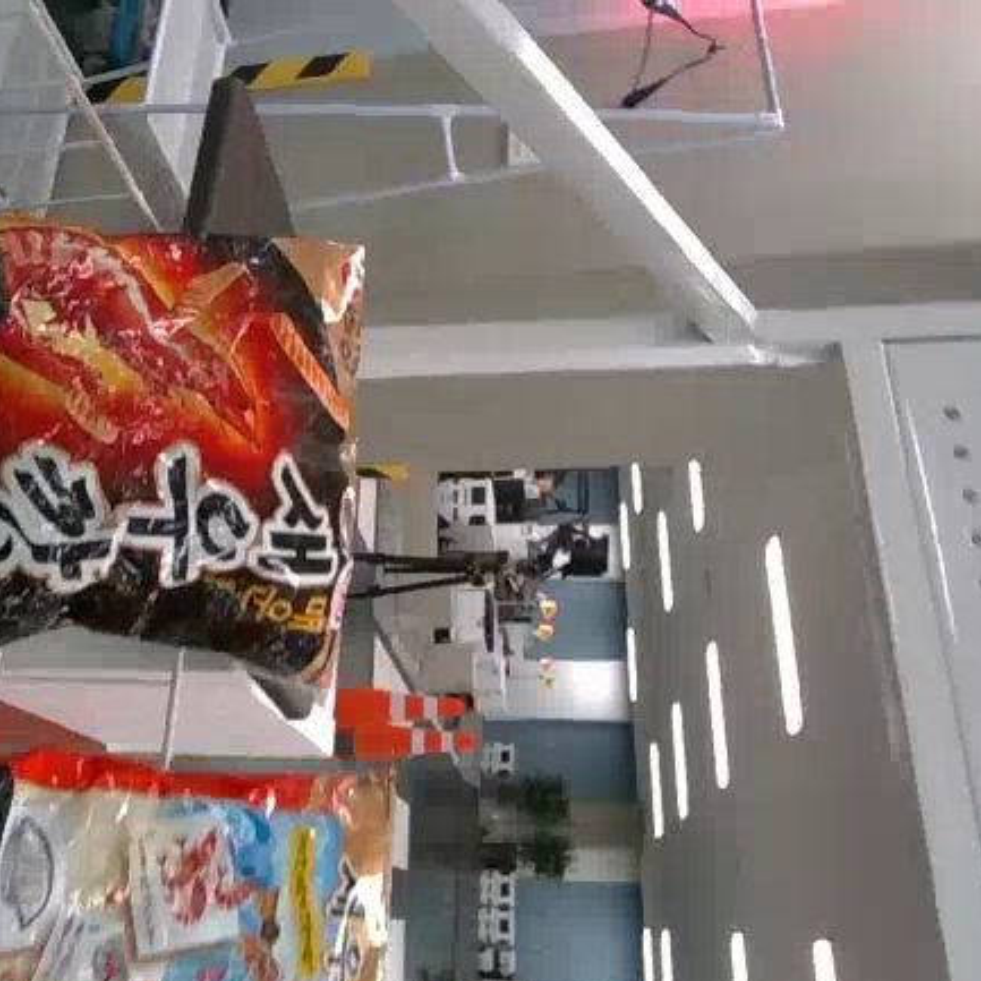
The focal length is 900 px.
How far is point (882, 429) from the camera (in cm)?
31.1
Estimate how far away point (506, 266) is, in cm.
181.6
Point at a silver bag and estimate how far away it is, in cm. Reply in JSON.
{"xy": [175, 907], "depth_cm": 25.4}
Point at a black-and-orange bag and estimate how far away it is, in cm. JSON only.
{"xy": [107, 431], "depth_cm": 24.8}
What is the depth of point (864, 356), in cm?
32.3
